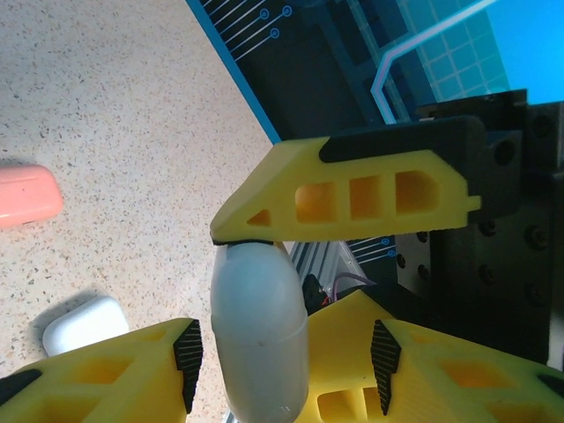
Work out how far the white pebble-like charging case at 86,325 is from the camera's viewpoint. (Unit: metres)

0.257 m

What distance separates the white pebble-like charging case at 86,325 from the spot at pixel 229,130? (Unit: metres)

0.373 m

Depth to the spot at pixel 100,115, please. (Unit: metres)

0.355 m

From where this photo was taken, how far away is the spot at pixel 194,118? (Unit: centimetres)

48.8 cm

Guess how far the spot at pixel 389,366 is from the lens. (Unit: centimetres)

8.1 cm

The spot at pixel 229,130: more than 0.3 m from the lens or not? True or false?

True

